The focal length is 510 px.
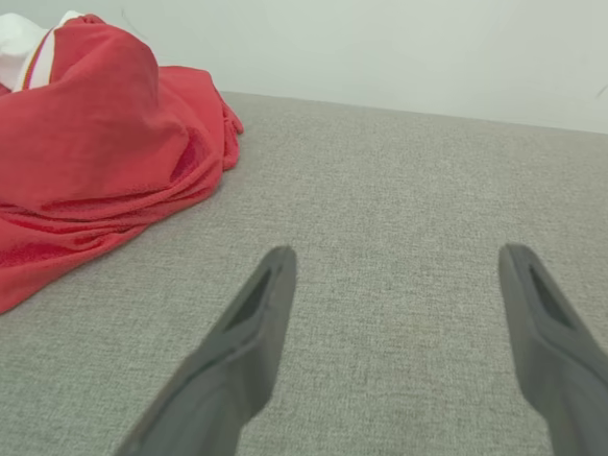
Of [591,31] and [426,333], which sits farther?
[591,31]

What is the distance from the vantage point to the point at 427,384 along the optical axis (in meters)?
0.21

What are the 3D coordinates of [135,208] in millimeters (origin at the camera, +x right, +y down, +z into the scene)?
(-88, -10, 286)

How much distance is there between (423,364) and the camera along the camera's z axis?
21.5cm

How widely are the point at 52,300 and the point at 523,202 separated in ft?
0.89

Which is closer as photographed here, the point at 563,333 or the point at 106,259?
the point at 563,333

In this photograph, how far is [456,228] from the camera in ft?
0.95

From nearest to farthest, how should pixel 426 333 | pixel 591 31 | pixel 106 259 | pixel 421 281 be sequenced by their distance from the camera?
pixel 426 333
pixel 421 281
pixel 106 259
pixel 591 31

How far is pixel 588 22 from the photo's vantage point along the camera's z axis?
0.56 meters

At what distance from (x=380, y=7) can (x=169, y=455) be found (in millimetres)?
623

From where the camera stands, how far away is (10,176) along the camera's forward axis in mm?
254

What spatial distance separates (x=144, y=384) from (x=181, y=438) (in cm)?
16.1

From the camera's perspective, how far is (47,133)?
250 millimetres

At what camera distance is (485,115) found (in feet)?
2.09

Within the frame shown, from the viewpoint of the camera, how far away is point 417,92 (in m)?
0.64

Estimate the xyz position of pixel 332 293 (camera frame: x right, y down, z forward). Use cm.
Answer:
(1.4, 3.3, 25.1)

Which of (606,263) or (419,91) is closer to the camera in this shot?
(606,263)

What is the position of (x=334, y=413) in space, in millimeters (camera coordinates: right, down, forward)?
(12, 75, 202)

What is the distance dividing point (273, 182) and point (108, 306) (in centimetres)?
13.1

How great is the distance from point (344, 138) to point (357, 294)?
0.18 meters

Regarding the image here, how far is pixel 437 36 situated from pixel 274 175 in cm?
37.3

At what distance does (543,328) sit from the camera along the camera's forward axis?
0.08 meters

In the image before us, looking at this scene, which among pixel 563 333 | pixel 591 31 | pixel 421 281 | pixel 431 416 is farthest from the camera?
pixel 591 31
